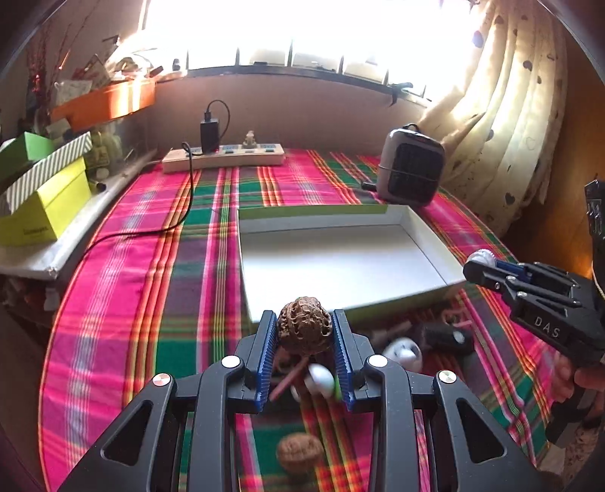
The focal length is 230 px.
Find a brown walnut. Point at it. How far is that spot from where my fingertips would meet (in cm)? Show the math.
Where the fingertips would meet: pixel (301, 318), depth ≈ 13.1 cm
Brown walnut: pixel (303, 323), depth ≈ 10.6 cm
Forward = object depth − fingertip depth = 10.6 − 13.1 = -2.5 cm
Right of the fingertips ≈ 0.1 cm
Down from the fingertips ≈ -0.4 cm
Straight-line distance = √(forward² + right² + down²) = √((-2.5)² + 0.1² + (-0.4)²) = 2.5 cm
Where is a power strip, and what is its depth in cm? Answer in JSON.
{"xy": [265, 154], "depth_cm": 42.9}
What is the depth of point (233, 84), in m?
0.464
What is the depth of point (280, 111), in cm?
53.1
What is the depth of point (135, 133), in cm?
41.6
